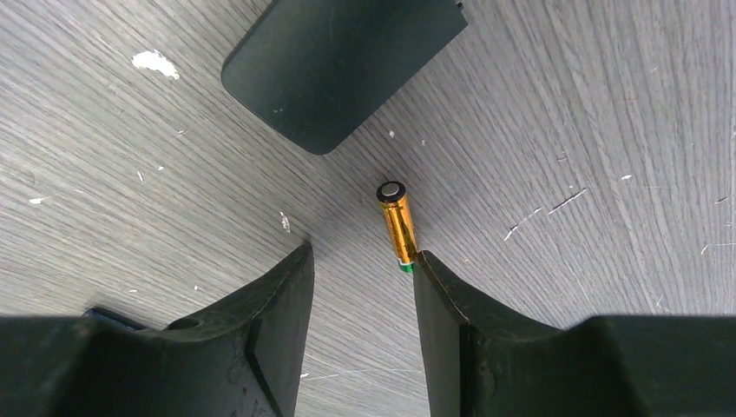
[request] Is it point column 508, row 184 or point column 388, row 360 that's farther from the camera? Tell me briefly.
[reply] Farther: point column 388, row 360
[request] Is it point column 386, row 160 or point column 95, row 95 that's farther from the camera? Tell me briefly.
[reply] Farther: point column 386, row 160
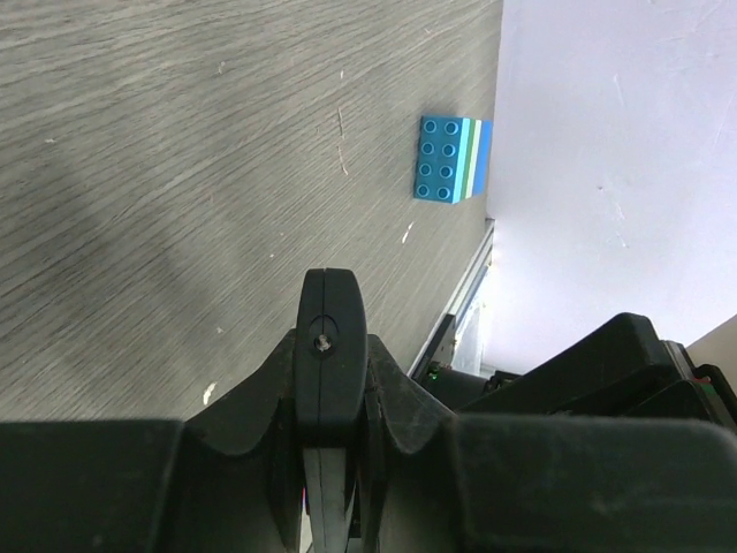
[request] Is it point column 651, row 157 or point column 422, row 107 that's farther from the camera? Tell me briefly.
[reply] Farther: point column 651, row 157
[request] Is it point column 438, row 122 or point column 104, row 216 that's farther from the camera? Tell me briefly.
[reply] Farther: point column 438, row 122
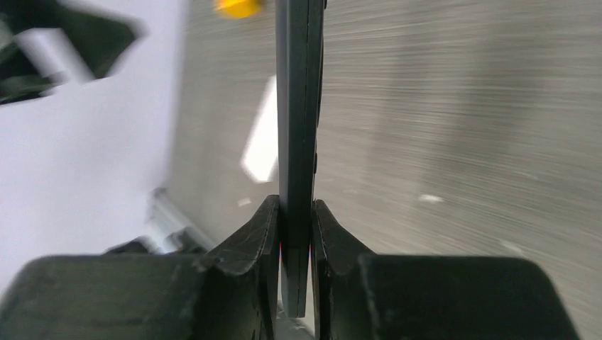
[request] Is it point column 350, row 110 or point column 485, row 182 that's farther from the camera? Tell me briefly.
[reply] Farther: point column 350, row 110
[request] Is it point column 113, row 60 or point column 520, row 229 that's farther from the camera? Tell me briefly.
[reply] Farther: point column 113, row 60
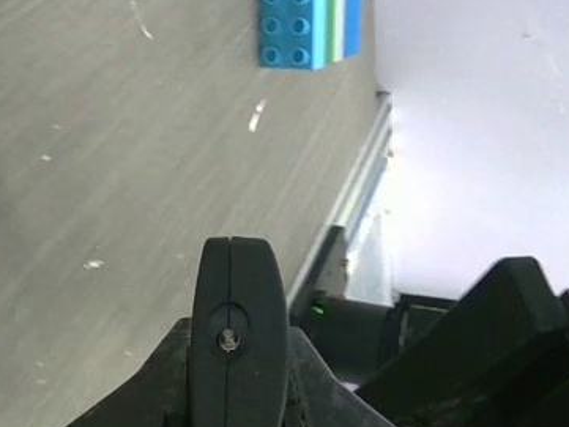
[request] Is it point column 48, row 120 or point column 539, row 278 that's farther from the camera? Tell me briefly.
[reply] Farther: point column 48, row 120
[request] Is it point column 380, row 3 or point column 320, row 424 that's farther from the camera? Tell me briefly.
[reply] Farther: point column 380, row 3
